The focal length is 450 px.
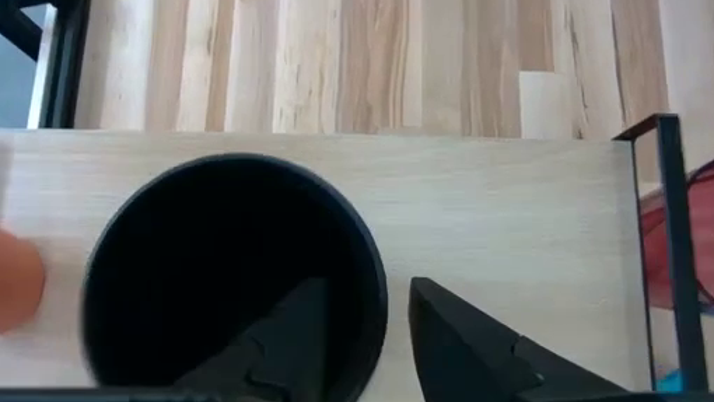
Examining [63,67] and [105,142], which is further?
[63,67]

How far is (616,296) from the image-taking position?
0.775 ft

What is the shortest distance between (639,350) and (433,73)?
11.13 inches

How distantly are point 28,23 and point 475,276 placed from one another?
48.1 centimetres

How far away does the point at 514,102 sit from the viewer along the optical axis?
1.379 feet

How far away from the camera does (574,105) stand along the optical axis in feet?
1.380

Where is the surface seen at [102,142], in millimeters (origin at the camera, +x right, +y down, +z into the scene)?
(-143, -33, 248)

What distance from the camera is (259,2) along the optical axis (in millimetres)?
439

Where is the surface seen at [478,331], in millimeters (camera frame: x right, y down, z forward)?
(20, 22, 77)

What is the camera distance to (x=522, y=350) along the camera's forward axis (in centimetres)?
6.9

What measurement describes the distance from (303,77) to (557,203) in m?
0.262

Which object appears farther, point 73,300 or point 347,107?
point 347,107

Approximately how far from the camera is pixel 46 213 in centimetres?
23.8

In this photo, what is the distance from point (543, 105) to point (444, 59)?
9.9 centimetres

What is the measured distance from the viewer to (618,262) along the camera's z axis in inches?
9.45

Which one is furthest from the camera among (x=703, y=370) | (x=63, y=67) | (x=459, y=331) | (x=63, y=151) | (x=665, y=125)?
(x=63, y=67)

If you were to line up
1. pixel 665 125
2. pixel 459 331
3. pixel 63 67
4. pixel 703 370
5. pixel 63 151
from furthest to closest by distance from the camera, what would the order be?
1. pixel 63 67
2. pixel 63 151
3. pixel 665 125
4. pixel 703 370
5. pixel 459 331

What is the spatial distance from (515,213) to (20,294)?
0.249m

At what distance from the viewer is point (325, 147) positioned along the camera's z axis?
0.822 feet

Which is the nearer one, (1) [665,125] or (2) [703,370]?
(2) [703,370]

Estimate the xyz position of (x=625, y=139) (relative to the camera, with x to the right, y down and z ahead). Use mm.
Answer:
(146, -33, 255)

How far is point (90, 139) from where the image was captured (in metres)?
0.249

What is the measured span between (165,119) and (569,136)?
364mm
